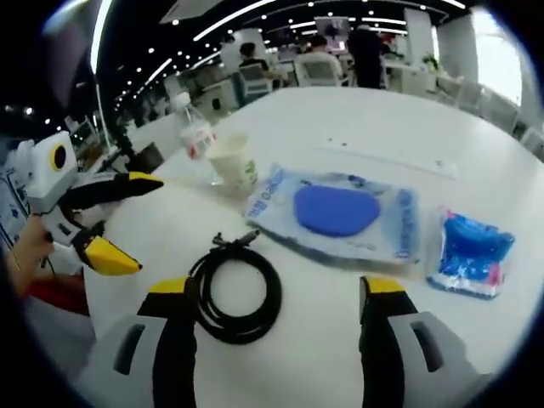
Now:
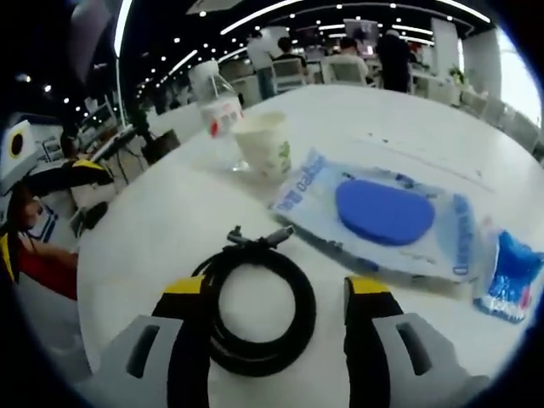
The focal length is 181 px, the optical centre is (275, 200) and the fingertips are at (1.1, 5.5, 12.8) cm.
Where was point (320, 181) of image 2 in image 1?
[281, 190]
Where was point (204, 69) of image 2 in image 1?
[179, 100]
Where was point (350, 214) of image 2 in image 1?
[305, 215]
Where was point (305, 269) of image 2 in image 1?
[272, 260]
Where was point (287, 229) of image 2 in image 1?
[255, 231]
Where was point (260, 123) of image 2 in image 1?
[228, 147]
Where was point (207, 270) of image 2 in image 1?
[200, 268]
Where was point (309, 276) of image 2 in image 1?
[275, 265]
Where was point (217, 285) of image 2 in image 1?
[208, 278]
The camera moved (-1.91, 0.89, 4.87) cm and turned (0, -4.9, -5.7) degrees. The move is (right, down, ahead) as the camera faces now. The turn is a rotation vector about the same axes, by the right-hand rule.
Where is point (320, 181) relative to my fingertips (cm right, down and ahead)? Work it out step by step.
Same point in image 1: (281, 190)
Lens distortion: small
With the camera's turn undone = (281, 190) rotated by (0, 4.9, 5.7) degrees = (298, 191)
Parallax in x = 298 − 320 = -22 px
Pixels from centre = 298 − 275 = 23 px
Depth = (focal length × move right − pixels from centre × move ahead) / parallax = (181 × (-1.91) − 23 × 4.87) / (-22) = (-345.71 − 112.01) / (-22) = -457.72 / (-22) = 20.8 cm
Right of the camera = (x − centre x) × depth / focal length = (320 − 275) × 20.8 / 181 = 5.2 cm
Down from the camera = (y − centre y) × depth / focal length = (181 − 200) × 20.8 / 181 = -2.2 cm
Offset = (right, down, depth) − fingertips = (5.2, -2.2, 20.8) − (1.1, 5.5, 12.8) = (4.1, -7.7, 8.0) cm
Would the fingertips close on that exact spot? no
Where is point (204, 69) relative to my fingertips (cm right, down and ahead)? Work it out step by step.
Same point in image 1: (179, 100)
Lens distortion: too large to triangulate
Depth by eye ≈ 18.1 cm
Right of the camera ≈ -9.6 cm
Down from the camera ≈ -17.6 cm
Offset = (right, down, depth) − fingertips = (-9.6, -17.6, 18.1) − (1.1, 5.5, 12.8) = (-10.7, -23.1, 5.3) cm
Would the fingertips close on that exact spot? no
